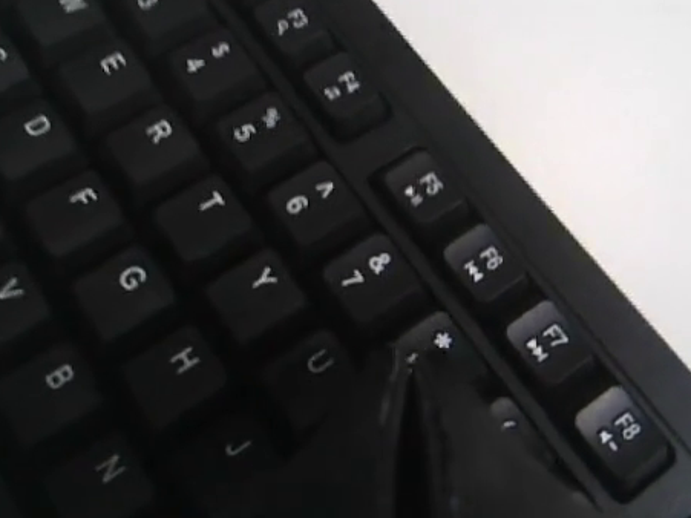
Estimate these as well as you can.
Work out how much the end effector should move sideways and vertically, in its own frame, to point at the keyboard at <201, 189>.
Left 4 cm, up 3 cm
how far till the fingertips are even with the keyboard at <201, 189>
4 cm
